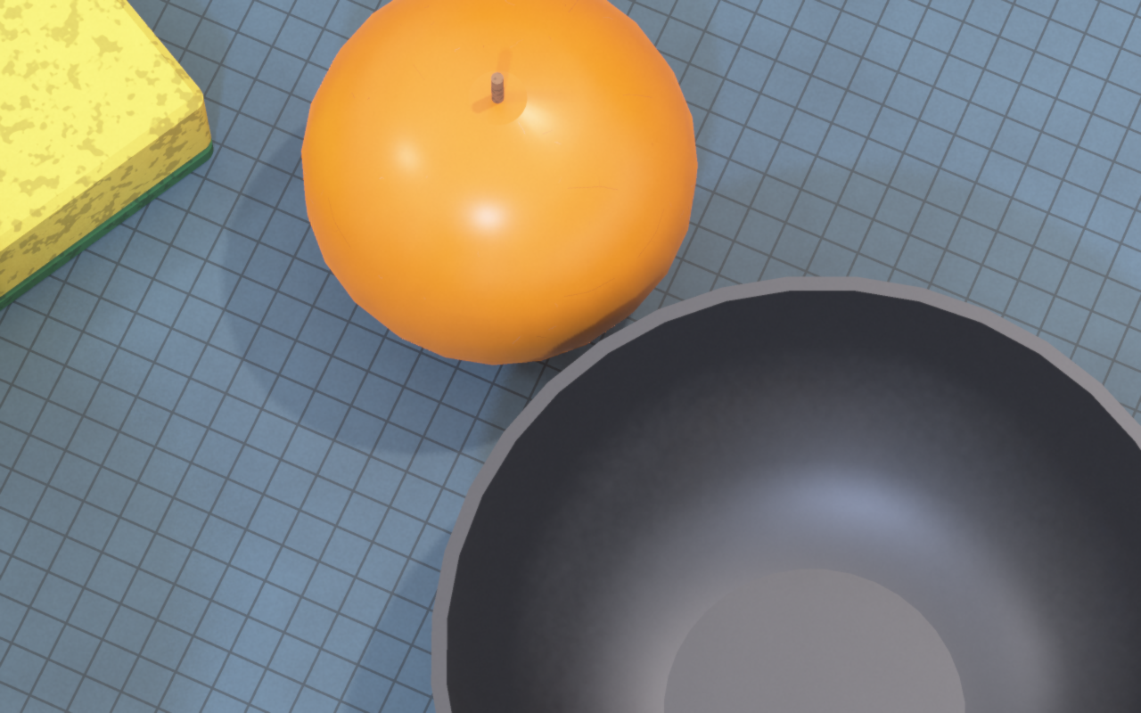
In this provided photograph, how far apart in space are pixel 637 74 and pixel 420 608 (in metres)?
0.122

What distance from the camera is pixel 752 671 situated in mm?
883

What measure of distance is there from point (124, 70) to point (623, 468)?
0.441 ft

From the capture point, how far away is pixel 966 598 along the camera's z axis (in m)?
0.887

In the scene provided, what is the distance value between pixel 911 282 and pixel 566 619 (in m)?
0.109

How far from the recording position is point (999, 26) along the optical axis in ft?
3.067

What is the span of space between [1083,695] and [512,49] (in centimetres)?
17.5

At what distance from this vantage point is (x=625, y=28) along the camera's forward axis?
0.868 m

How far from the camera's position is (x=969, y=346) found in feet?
2.832

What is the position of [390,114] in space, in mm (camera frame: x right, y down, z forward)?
(-36, -48, 851)

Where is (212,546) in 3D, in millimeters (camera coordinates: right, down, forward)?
(-75, 40, 895)

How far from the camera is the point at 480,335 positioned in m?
0.863

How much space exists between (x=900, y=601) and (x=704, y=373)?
6.5 cm

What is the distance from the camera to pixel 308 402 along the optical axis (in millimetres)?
906

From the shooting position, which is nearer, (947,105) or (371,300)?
(371,300)

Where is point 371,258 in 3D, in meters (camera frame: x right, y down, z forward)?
(-0.040, -0.020, 0.858)

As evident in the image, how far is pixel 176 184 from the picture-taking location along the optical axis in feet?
3.024

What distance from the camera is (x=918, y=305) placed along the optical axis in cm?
85.7

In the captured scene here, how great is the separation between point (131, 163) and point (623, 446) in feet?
0.394

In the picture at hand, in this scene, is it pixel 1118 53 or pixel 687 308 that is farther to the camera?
pixel 1118 53
